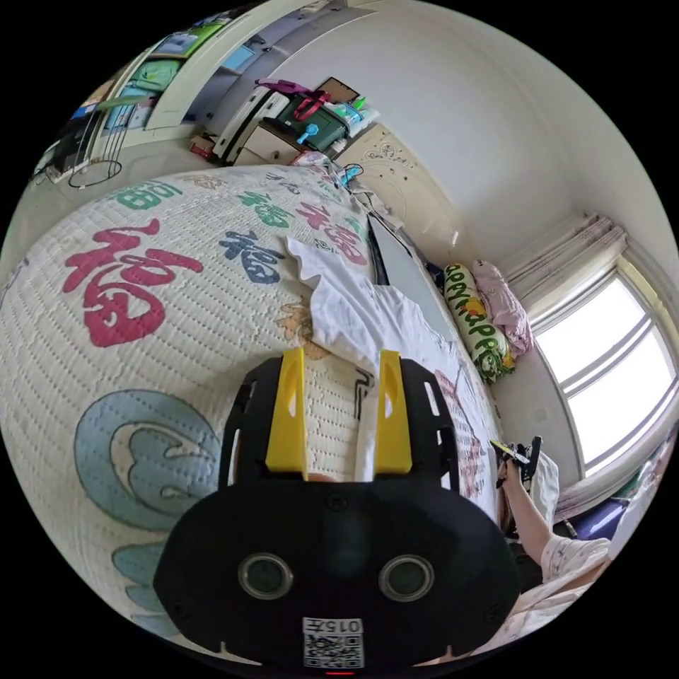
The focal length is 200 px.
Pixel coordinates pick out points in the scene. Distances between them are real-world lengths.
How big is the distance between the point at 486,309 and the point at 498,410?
3.743 ft

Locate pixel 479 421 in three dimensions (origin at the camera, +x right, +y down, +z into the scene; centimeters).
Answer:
(61.2, 33.6, 72.1)

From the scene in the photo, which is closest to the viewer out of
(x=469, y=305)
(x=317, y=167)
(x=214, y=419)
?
(x=214, y=419)

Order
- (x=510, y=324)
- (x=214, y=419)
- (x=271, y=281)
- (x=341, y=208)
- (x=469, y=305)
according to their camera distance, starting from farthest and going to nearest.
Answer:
(x=469, y=305) → (x=510, y=324) → (x=341, y=208) → (x=271, y=281) → (x=214, y=419)

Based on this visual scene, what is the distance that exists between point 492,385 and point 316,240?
100.43 inches

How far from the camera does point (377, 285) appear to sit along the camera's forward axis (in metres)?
0.566

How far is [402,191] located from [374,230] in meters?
1.644

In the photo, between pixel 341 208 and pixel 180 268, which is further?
pixel 341 208

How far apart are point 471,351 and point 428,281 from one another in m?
0.794

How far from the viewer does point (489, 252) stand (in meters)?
2.414

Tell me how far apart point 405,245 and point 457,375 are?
157.5 cm

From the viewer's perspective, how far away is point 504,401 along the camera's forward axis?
1787mm

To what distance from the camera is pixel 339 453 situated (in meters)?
0.226

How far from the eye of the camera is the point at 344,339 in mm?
303

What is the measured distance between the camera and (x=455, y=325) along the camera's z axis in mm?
1897

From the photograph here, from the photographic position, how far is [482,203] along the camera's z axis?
1921 millimetres

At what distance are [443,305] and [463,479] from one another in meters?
1.679

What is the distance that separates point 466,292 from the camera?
1951 millimetres

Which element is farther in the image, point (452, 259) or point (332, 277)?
point (452, 259)

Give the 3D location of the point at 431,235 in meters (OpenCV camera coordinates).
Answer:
(1.245, -1.533, 2.344)

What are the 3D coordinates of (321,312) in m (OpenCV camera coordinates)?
(-0.032, -0.051, 0.305)

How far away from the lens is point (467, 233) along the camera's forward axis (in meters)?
2.275

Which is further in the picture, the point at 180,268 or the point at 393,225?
the point at 393,225
